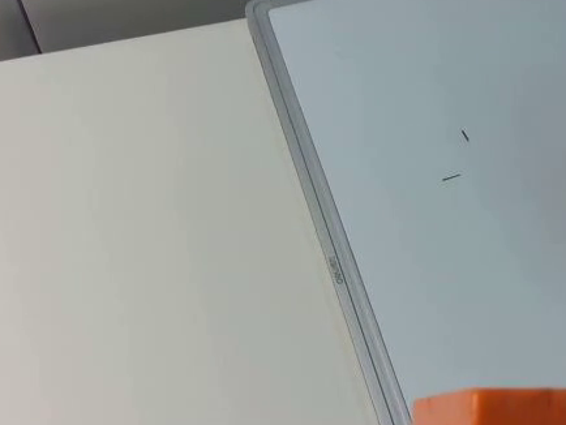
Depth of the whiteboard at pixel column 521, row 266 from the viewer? 500 mm
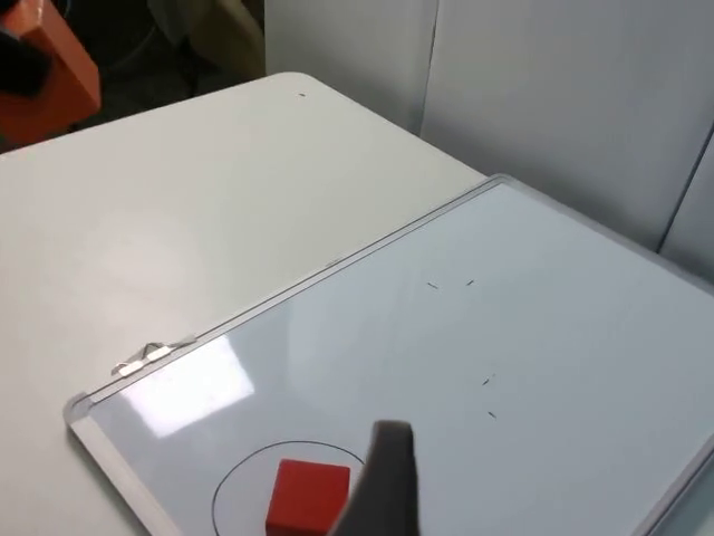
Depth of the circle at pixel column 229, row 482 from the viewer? 518 mm
